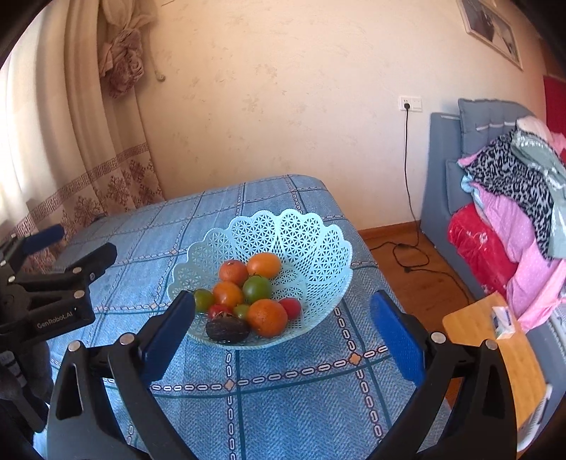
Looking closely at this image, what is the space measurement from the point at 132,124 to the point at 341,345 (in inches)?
51.96

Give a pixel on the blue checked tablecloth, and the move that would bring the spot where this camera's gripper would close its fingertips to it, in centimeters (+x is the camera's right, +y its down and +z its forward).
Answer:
(283, 389), offset (0.2, 10.9, 3.3)

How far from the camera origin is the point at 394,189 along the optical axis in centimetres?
128.1

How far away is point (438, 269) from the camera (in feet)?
3.619

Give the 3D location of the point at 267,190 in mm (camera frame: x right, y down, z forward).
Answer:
(-33, -103, 532)

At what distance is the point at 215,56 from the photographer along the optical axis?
81.1cm

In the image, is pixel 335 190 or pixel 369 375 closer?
pixel 369 375

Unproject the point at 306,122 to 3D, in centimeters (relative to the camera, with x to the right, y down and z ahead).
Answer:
(13.6, -57.9, 105.0)

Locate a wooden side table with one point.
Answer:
(502, 350)

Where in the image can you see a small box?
[502,320]

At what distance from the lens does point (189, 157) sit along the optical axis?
43.57 inches

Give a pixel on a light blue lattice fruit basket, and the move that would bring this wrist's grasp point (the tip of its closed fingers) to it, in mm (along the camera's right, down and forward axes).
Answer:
(311, 244), offset (42, -19, 167)

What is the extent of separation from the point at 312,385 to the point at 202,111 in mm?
1210

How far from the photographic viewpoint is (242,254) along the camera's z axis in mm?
324

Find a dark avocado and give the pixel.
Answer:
(227, 330)

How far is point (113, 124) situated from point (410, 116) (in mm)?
1672

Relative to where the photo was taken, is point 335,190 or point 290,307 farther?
point 335,190

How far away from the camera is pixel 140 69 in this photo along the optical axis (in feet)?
2.197

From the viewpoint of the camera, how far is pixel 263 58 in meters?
0.844

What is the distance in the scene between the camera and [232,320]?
0.603 ft

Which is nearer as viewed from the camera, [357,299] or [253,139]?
[357,299]

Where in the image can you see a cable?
(408, 198)

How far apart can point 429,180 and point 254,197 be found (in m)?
1.303
